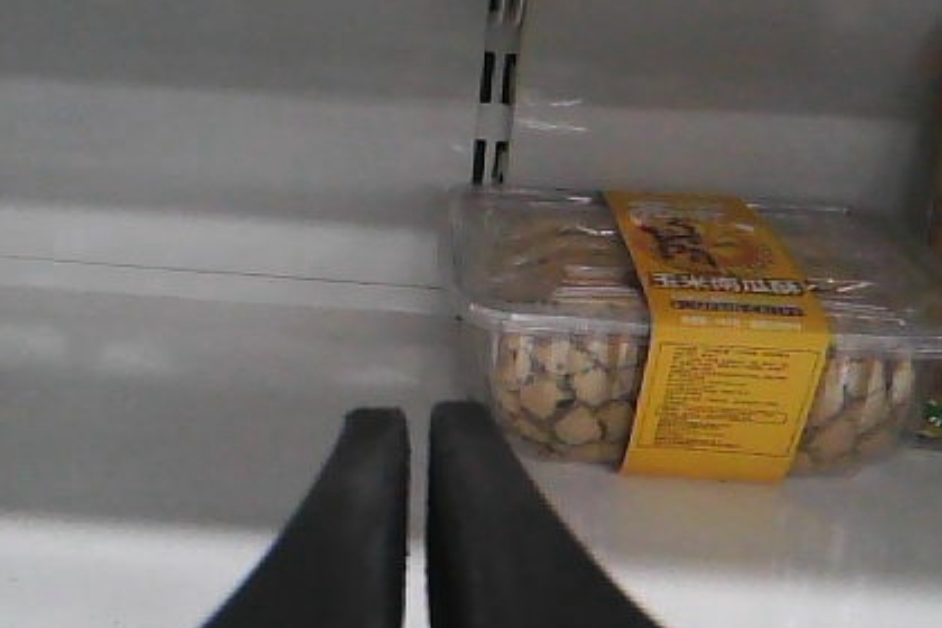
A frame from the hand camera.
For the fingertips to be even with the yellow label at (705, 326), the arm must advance 30.4 cm.
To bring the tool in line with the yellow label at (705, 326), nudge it right.
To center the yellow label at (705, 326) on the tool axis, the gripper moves 12.4 cm right and 13.7 cm down.
